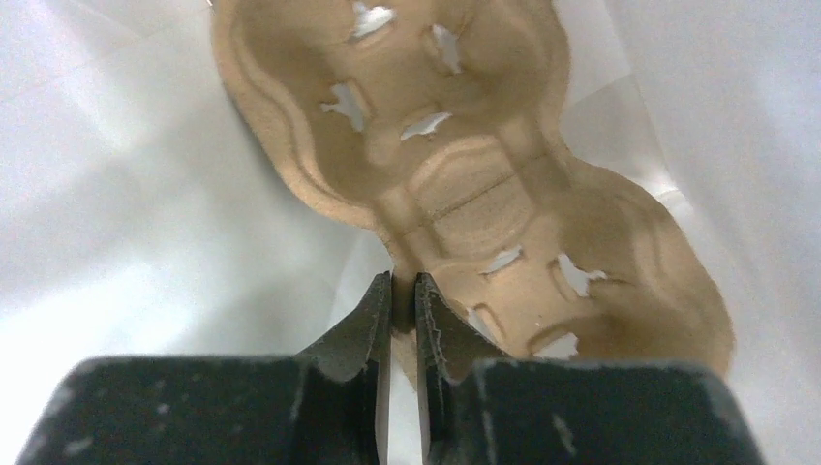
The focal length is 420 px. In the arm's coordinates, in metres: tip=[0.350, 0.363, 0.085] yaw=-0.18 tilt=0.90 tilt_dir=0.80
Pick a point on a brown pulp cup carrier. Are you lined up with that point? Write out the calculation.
Brown pulp cup carrier: pixel (397, 94)
Going straight down, the gripper lands at: (404, 280)
Offset right in the image ≈ 0.005 m
Offset up in the image ≈ 0.066 m
Image right, in the arm's axes = (cos(yaw), sin(yaw)) = (cos(-0.18), sin(-0.18)) = (0.984, -0.179)
Image up, in the arm's axes = (-sin(yaw), cos(yaw)) = (0.179, 0.984)
Move = offset right × image right + offset up × image up = 0.005 × (0.984, -0.179) + 0.066 × (0.179, 0.984) = (0.017, 0.064) m
Target = tip + move = (0.350, 0.363) + (0.017, 0.064) = (0.367, 0.427) m
Distance to move = √(0.017² + 0.064²) = 0.066 m
Lined up (within 0.02 m)? 0.066 ≥ 0.02, so no
